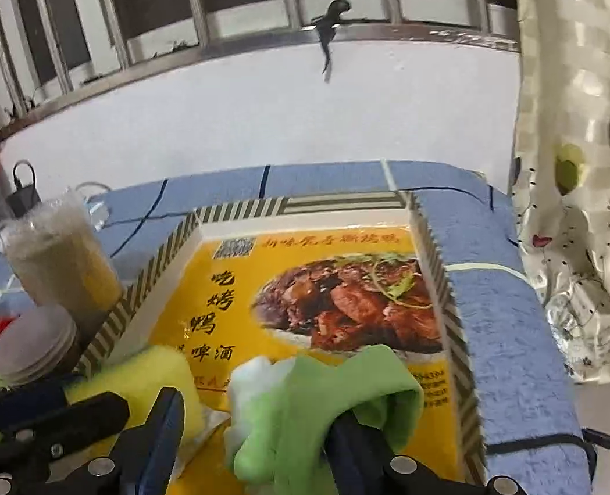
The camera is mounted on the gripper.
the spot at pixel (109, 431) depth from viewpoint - 0.112 m
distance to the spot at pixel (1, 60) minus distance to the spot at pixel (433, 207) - 0.141 m
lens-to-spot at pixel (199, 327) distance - 0.250 m
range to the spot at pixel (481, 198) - 0.414 m
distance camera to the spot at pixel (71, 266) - 0.201 m
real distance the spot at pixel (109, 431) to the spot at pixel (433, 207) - 0.361 m
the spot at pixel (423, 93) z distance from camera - 0.470 m
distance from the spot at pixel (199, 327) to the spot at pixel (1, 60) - 0.831 m
